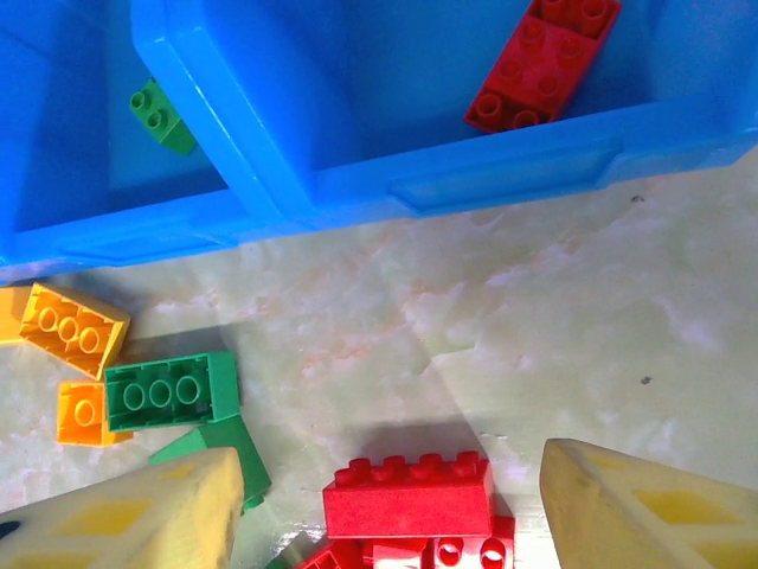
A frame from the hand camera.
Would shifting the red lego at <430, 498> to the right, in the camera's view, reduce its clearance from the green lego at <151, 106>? no
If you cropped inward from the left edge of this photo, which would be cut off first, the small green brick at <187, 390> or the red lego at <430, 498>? the small green brick
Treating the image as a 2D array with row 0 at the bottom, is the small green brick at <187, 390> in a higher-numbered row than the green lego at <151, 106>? no
